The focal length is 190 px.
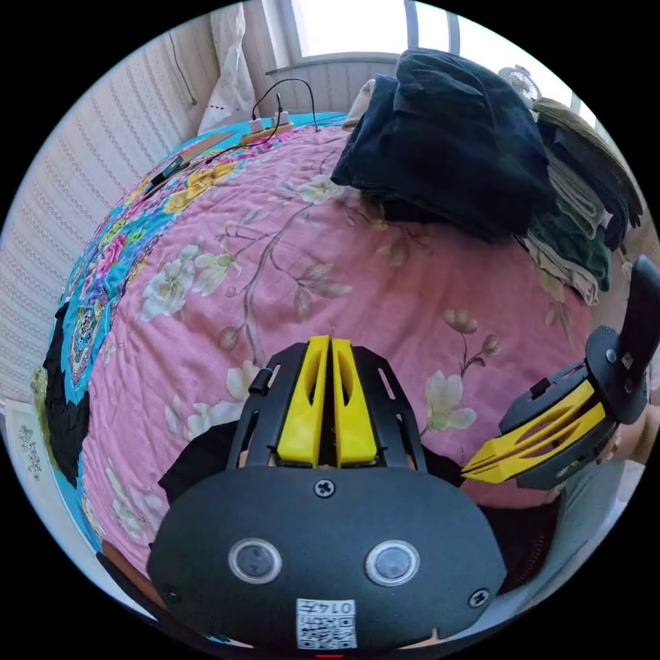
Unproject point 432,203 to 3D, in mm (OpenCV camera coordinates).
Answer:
(124, -167, 189)

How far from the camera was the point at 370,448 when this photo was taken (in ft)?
0.201

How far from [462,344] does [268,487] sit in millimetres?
208

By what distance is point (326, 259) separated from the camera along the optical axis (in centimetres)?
22.0

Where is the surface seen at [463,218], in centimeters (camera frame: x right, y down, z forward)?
(17.1, -15.5, 19.0)

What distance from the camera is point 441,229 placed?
232mm

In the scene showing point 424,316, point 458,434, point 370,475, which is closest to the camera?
point 370,475

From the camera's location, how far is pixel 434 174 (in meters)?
0.150

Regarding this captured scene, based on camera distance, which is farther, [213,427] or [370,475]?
[213,427]

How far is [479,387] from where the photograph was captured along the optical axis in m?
0.162

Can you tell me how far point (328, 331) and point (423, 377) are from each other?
0.344 feet

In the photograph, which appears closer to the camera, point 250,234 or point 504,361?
point 504,361

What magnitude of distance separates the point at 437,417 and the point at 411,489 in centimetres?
14.1

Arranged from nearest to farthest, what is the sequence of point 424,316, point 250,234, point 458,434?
point 458,434
point 424,316
point 250,234

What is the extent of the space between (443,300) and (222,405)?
272mm

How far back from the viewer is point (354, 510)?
40 millimetres

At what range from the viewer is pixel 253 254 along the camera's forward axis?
22.5 cm

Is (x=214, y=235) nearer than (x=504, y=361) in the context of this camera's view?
No

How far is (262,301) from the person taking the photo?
0.203 m

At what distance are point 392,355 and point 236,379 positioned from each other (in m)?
0.164

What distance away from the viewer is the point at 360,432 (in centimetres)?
6.7

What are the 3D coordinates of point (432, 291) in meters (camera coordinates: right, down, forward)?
(0.113, -0.052, 0.202)

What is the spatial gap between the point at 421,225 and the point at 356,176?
4.49 inches
